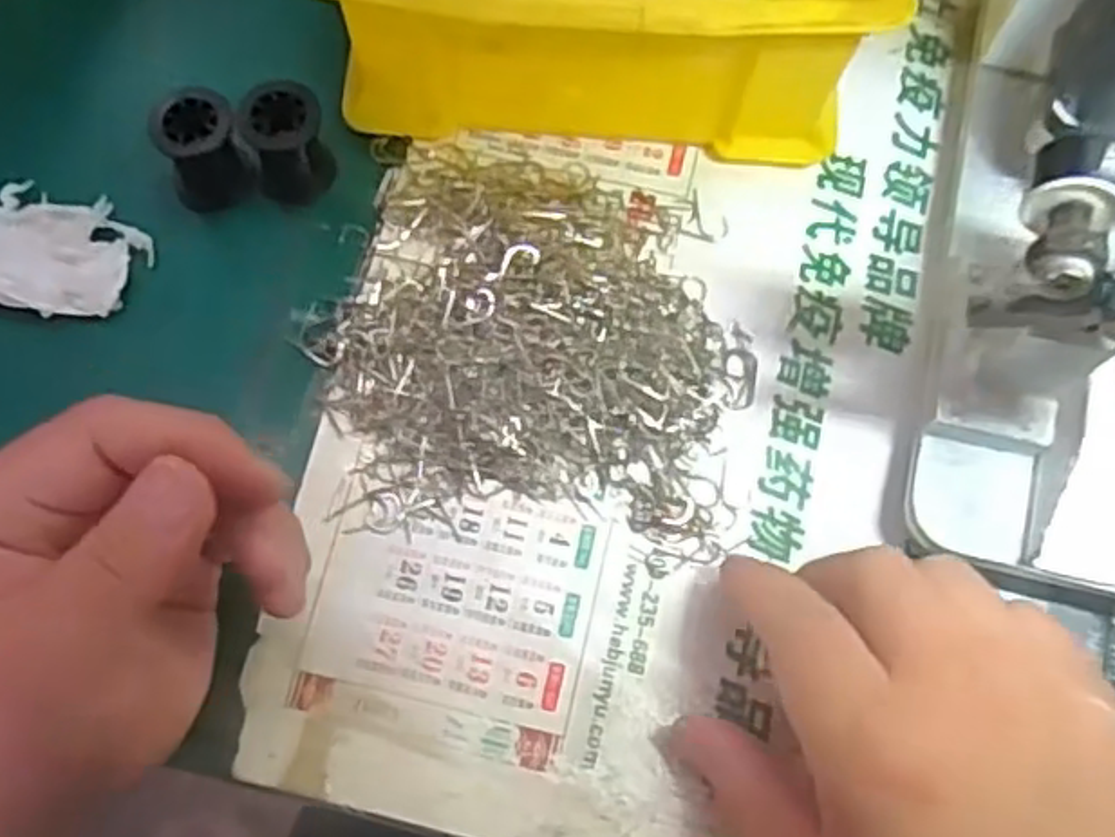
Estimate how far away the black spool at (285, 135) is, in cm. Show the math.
Opposite edges: (285, 80), (285, 206)
Physical span ≈ 4.3 cm
Span in pixels = 206 − 80 = 126 px
Focal length ≈ 1020 px
Depth = focal length × physical span ÷ span in pixels = 1020 × 4.3 ÷ 126 = 34.8 cm
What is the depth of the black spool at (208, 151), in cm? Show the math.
Opposite edges: (182, 89), (223, 211)
Physical span ≈ 4.4 cm
Span in pixels = √((223 − 182)² + (211 − 89)²) = 129 px
Depth = focal length × physical span ÷ span in pixels = 1020 × 4.4 ÷ 129 = 34.8 cm
